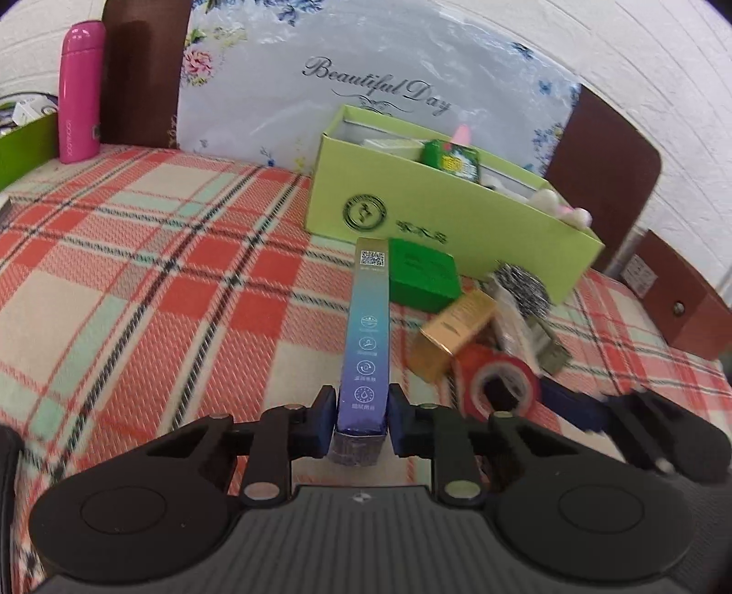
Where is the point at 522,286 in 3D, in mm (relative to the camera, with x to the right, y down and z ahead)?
(134, -19, 261)

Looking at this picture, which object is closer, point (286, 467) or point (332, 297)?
point (286, 467)

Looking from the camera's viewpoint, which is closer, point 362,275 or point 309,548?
point 309,548

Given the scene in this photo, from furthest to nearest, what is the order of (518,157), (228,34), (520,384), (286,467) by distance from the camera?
1. (518,157)
2. (228,34)
3. (520,384)
4. (286,467)

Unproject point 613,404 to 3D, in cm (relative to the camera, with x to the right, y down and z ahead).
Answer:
(13.5, 5.1, 14.1)

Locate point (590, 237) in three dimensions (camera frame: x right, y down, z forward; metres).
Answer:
(0.233, -0.074, 0.283)

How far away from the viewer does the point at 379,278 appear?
186mm

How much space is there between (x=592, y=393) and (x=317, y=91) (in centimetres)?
42.2

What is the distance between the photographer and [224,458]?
81mm

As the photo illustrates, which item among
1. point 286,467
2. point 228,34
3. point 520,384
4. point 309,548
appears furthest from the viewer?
point 228,34

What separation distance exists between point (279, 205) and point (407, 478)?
25.5cm

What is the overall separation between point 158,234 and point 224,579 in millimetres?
262

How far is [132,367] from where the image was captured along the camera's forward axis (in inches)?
6.04

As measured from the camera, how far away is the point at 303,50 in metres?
0.294

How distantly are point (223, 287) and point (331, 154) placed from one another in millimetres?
124

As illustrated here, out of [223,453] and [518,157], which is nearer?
[223,453]

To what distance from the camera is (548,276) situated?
0.295 meters

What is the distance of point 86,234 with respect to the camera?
20.7cm

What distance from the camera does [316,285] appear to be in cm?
24.1

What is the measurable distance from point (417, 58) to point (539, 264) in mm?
260

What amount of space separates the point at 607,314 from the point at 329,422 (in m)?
0.407

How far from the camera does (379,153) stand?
232mm

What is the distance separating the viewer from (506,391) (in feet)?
0.623
